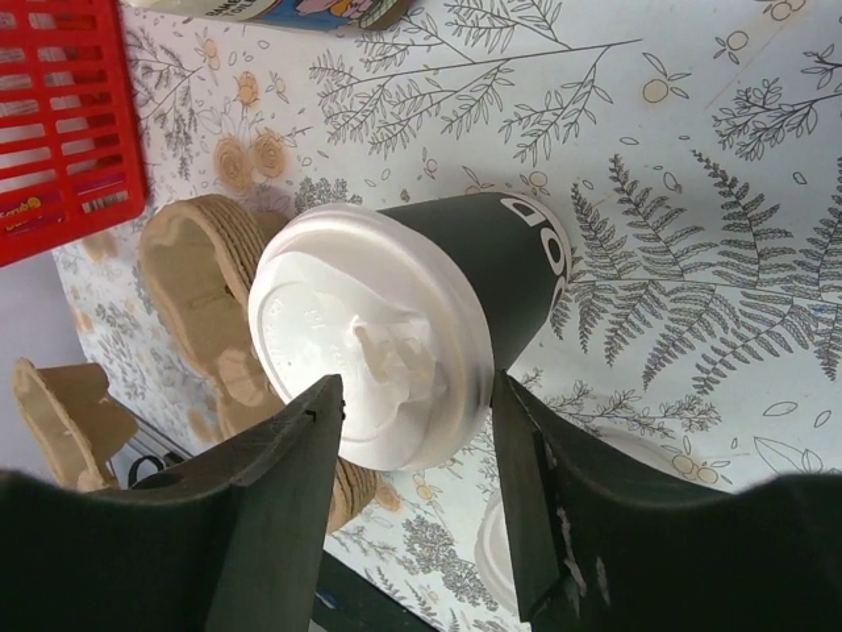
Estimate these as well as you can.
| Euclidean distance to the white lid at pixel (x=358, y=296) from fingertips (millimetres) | 31 |
